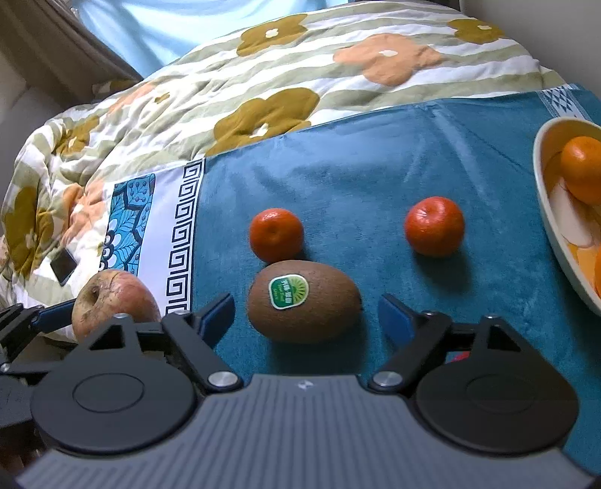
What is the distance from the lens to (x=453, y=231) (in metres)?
0.151

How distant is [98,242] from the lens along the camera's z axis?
56.1 centimetres

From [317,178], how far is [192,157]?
49.7 cm

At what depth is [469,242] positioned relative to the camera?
168mm

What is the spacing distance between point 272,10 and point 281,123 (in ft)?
3.251

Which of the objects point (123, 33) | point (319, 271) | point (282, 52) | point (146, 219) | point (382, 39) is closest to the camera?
point (319, 271)

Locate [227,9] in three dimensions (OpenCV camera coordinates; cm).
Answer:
(-37.2, -108.1, 100.4)

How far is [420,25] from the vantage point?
66.9 cm

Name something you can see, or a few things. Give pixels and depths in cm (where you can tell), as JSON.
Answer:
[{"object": "orange", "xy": [582, 169]}, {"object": "cream bowl", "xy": [552, 225]}, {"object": "brown kiwi", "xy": [304, 301], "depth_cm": 13.7}]

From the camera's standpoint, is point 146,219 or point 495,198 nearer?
point 495,198

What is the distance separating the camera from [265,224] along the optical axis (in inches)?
6.99

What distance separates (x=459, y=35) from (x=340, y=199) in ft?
2.763

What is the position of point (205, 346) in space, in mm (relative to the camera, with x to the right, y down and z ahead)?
(-28, 33, 73)

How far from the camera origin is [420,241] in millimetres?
158

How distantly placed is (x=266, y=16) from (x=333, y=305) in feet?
4.771

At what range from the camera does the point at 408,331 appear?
9.4cm

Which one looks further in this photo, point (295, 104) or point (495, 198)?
point (295, 104)

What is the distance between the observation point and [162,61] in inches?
45.78
